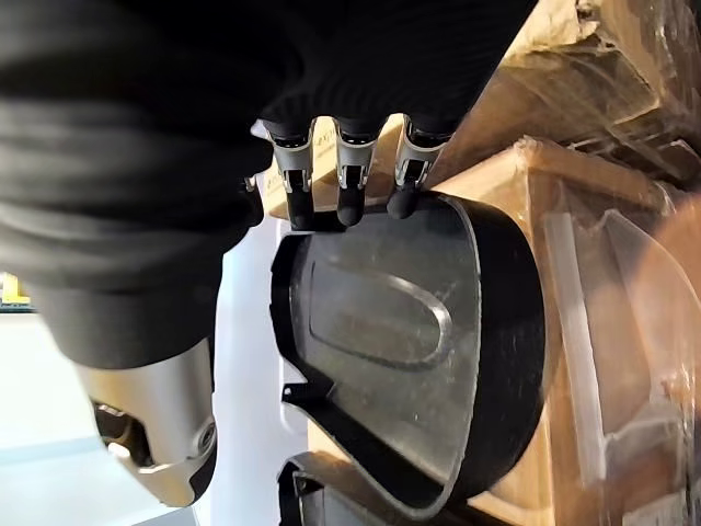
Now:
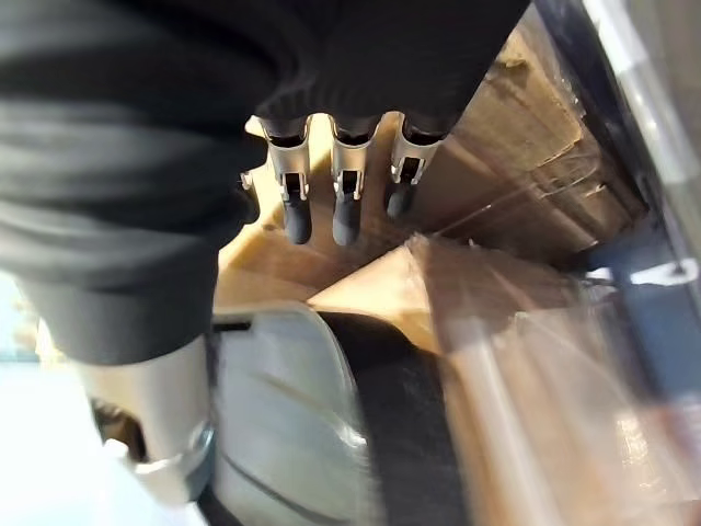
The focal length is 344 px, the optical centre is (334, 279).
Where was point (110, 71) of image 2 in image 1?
on the gripper
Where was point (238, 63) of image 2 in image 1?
on the gripper
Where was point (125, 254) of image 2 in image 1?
on the gripper
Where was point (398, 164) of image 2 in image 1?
on the gripper
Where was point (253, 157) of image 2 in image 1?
on the gripper
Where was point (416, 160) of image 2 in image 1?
on the gripper
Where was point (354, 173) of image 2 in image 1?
on the gripper
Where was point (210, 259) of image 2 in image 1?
on the gripper
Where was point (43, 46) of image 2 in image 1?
on the gripper
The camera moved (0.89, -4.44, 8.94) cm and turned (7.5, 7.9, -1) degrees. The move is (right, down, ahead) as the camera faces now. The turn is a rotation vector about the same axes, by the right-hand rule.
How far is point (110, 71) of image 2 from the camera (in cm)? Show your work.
Match in image 1: it moves with the camera, so can't triangulate
Depth by eye ≈ 3.9 cm
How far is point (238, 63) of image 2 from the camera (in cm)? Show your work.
Match in image 1: it moves with the camera, so can't triangulate
Depth by eye ≈ 4.7 cm
